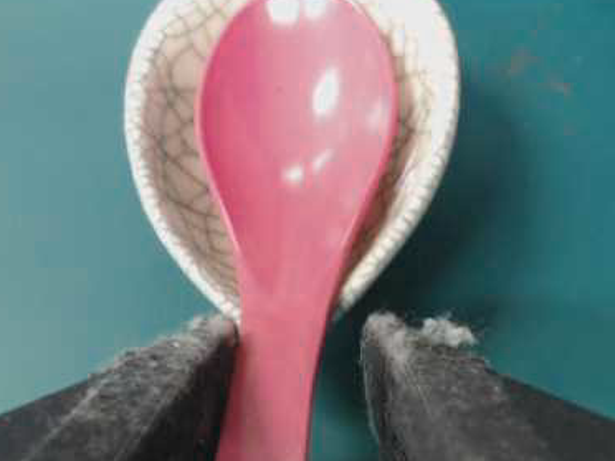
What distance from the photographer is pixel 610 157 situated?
0.716 feet

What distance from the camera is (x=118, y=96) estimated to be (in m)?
0.239

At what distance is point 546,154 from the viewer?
0.220m

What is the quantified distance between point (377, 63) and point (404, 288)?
43 millimetres

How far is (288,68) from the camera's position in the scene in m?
0.213

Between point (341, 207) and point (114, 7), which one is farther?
point (114, 7)

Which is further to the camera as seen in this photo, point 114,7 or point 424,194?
point 114,7

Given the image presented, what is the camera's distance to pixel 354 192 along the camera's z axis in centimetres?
19.2

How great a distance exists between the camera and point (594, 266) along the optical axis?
0.667 ft

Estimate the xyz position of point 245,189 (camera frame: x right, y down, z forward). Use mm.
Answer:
(-11, -7, 197)

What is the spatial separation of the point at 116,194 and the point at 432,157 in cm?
7.0

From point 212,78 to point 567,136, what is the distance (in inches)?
2.89

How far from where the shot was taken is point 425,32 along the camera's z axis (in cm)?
20.5

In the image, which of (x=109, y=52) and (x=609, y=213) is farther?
(x=109, y=52)

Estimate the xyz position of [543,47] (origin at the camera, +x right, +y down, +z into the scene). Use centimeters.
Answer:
(5.1, -4.0, 23.8)

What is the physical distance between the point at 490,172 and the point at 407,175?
3.1cm

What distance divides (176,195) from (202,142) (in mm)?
13

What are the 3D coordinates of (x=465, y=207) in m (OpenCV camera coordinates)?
(0.031, -0.005, 0.214)

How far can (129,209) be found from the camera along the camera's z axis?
0.724 ft

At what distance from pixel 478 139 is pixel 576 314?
45mm

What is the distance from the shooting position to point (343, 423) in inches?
7.42
